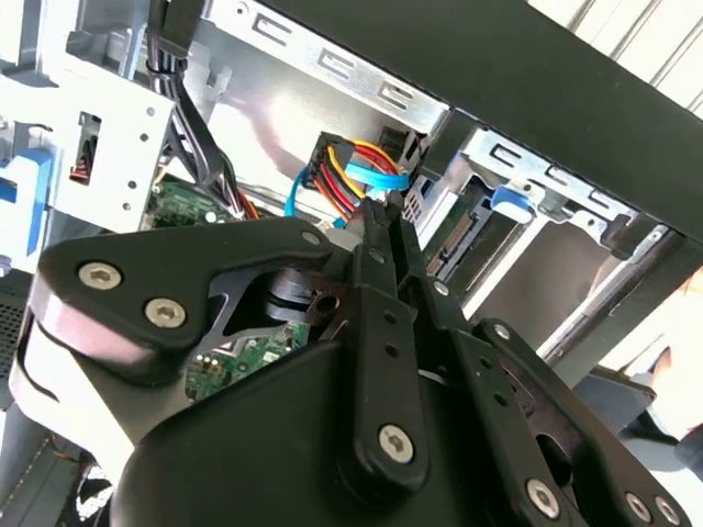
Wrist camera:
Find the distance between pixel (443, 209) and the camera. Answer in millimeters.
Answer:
194 mm from the camera.
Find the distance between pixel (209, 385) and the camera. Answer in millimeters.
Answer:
430 mm from the camera.
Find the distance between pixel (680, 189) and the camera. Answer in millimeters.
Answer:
163 mm from the camera.
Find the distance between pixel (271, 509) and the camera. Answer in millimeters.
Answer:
55 mm from the camera.
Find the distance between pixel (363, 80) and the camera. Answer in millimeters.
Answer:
143 mm from the camera.
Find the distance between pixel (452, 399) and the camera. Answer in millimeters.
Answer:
88 mm from the camera.
